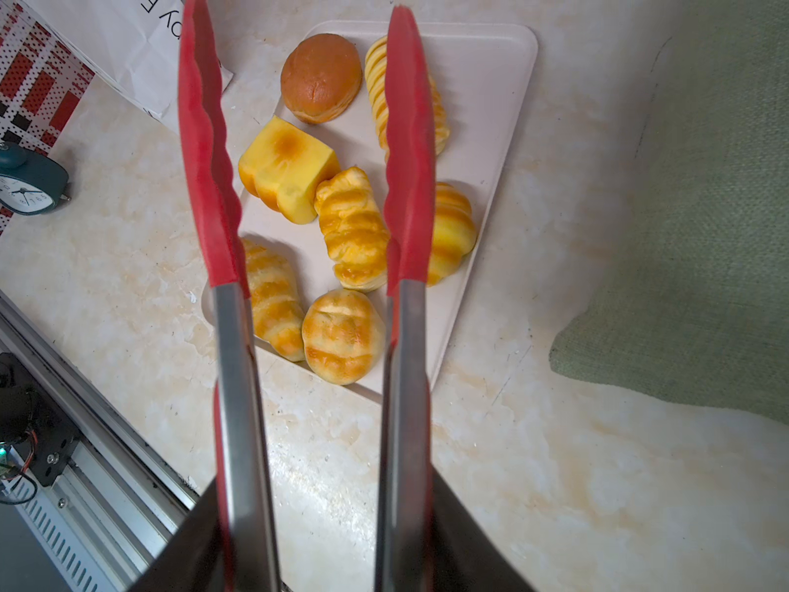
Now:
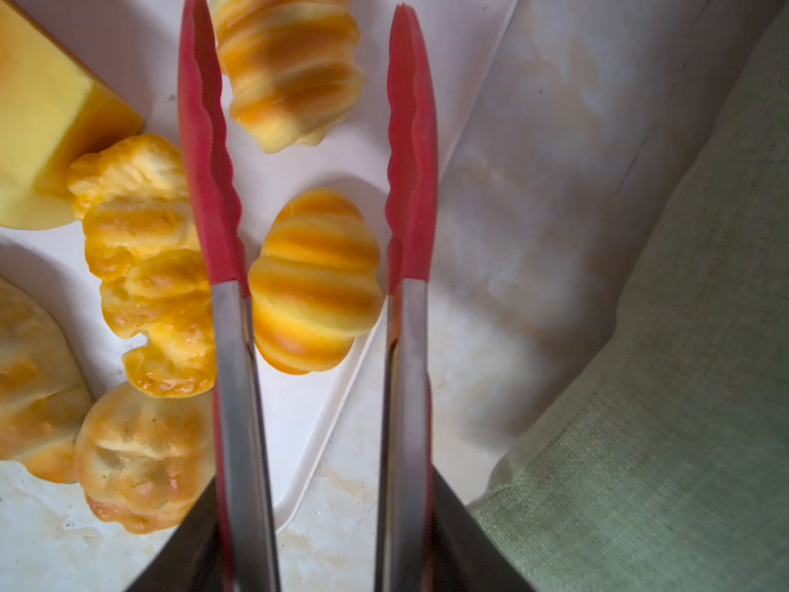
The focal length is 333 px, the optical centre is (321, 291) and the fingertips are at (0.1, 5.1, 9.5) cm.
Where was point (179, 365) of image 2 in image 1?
[362, 263]
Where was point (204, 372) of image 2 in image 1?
[375, 264]
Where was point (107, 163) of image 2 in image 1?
[335, 179]
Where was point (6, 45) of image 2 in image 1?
[304, 144]
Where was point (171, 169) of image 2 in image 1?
[361, 177]
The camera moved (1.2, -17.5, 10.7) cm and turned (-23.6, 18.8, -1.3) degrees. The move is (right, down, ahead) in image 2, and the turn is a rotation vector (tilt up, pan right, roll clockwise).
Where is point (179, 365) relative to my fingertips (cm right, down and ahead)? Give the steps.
Same point in image 1: (362, 263)
Lens distortion: small
Corrected for the turn = (362, 263) rotated by (23.6, -18.8, 1.3) degrees = (250, 108)
Parallax in y = 108 − 365 = -257 px
Pixels from centre = 108 − 291 = -183 px
Depth = (focal length × move down − pixels from centre × move ahead) / parallax = (333 × (-17.5) − (-183) × 10.7) / (-257) = (-5827.5 − (-1958.1)) / (-257) = -3869.4 / (-257) = 15.1 cm
Right of the camera ≈ -6.5 cm
Down from the camera ≈ 3.2 cm
Offset = (right, down, depth) − fingertips = (-6.5, 3.2, 15.1) − (0.1, 5.1, 9.5) = (-6.6, -1.9, 5.6) cm
Would closing now pinch that exact spot? no
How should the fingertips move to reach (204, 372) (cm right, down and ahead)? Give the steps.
Same point in image 1: (375, 264)
Lens distortion: small
Corrected for the turn = (375, 264) rotated by (23.6, -18.8, 1.3) degrees = (265, 111)
Parallax in y = 111 − 372 = -261 px
Pixels from centre = 111 − 291 = -180 px
Depth = (focal length × move down − pixels from centre × move ahead) / parallax = (333 × (-17.5) − (-180) × 10.7) / (-261) = (-5827.5 − (-1926)) / (-261) = -3901.5 / (-261) = 14.9 cm
Right of the camera ≈ -5.3 cm
Down from the camera ≈ 3.4 cm
Offset = (right, down, depth) − fingertips = (-5.3, 3.4, 14.9) − (0.1, 5.1, 9.5) = (-5.4, -1.7, 5.4) cm
Would closing now pinch that exact spot? no
